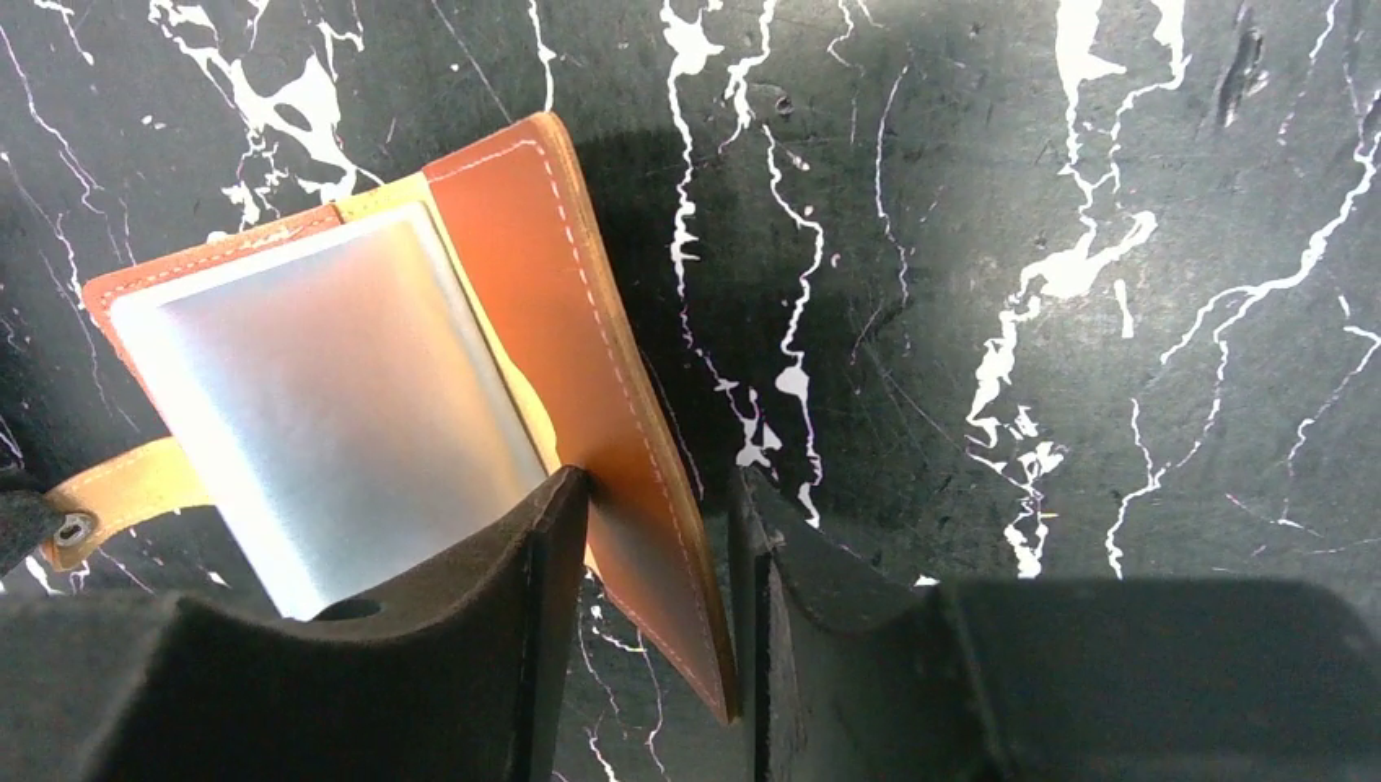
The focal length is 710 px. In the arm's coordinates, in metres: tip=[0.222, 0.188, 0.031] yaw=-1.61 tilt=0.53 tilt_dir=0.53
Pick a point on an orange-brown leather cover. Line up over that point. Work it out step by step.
Orange-brown leather cover: at (510, 199)
Going straight down, the gripper lands at: (654, 481)
Offset right in the picture ≈ -0.024 m
Offset up in the picture ≈ 0.058 m
Picture right, in the arm's axes = (cos(yaw), sin(yaw)) = (cos(-1.61), sin(-1.61)) = (-0.039, -0.999)
Picture up, in the arm's axes = (-sin(yaw), cos(yaw)) = (0.999, -0.039)
Move = offset right * picture right + offset up * picture up = -0.024 * (-0.039, -0.999) + 0.058 * (0.999, -0.039) = (0.059, 0.022) m
Goal = tip + move = (0.222, 0.188) + (0.059, 0.022) = (0.281, 0.210) m
Distance to move = sqrt(0.059^2 + 0.022^2) = 0.063 m
Lined up before moving (within 0.02 m)? 0.063 >= 0.02, so no
